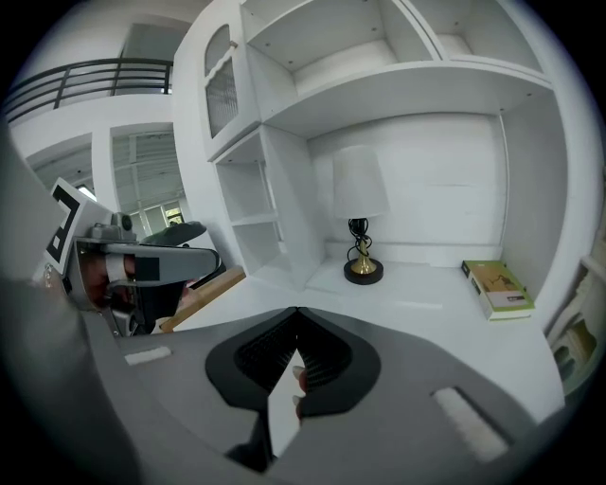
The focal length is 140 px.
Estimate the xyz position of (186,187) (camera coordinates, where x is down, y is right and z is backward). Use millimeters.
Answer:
(-575, -1267, -1310)

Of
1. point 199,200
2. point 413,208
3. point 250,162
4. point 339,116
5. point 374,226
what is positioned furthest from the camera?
point 199,200

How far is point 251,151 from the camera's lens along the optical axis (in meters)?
0.435

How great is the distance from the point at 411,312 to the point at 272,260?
59.7 cm

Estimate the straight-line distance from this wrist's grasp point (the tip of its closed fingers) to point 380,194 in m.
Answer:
0.324

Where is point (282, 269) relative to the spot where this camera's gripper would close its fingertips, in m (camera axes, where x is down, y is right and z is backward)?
(0.081, -0.063, -0.494)

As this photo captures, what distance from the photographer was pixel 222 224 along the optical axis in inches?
41.95

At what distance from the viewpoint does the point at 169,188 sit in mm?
3686

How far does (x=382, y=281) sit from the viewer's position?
39.3cm

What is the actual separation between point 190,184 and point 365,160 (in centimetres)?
160.4

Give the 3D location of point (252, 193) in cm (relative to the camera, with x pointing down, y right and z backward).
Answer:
(-19.9, -20.8, -60.7)

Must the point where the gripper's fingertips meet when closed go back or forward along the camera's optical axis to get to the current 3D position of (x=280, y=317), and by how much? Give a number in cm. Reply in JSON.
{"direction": "back", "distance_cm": 1.8}

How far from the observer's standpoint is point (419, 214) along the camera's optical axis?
0.382 metres

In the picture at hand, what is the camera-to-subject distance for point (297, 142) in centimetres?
42.3

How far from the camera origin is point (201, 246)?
92.9 cm

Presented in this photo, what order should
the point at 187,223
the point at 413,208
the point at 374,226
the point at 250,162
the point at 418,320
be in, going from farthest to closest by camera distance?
the point at 187,223, the point at 250,162, the point at 374,226, the point at 413,208, the point at 418,320

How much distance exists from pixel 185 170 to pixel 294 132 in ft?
4.903

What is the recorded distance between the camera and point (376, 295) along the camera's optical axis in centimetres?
35.4

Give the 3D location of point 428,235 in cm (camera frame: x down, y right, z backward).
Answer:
(-1.0, 43.6, -38.6)

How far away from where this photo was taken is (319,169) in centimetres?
51.0

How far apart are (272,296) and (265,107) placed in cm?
57.0

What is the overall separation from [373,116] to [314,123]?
0.179 metres

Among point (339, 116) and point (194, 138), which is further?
point (194, 138)

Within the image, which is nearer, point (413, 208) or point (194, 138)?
point (413, 208)

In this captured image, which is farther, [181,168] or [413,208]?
[181,168]

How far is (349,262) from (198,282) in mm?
994

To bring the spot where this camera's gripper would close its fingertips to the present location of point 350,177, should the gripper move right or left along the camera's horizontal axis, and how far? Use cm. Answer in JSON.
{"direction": "right", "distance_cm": 13.0}
